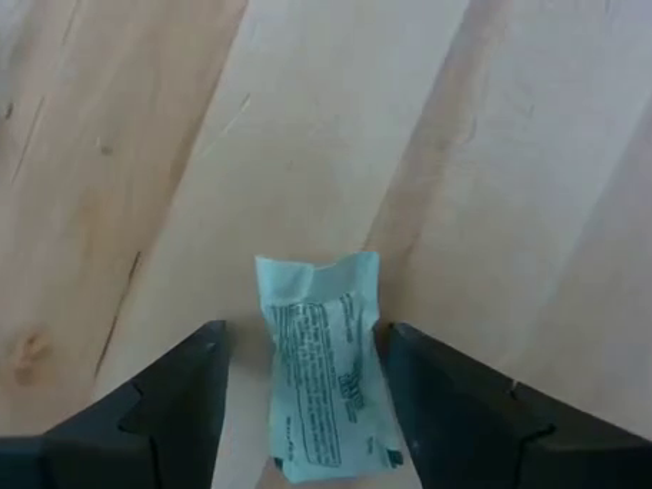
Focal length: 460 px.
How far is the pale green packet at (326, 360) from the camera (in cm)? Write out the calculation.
Physical size ~ 4.9 cm
Endpoints: (316, 265), (339, 476)
Size in the image = sqrt((339 - 316)**2 + (476 - 265)**2) = 212 px
Depth = focal length * physical size / size in the image = 460 * 4.9 / 212 = 10.6 cm
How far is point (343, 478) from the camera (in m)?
0.118
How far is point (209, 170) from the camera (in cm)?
10.4
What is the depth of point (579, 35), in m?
0.101
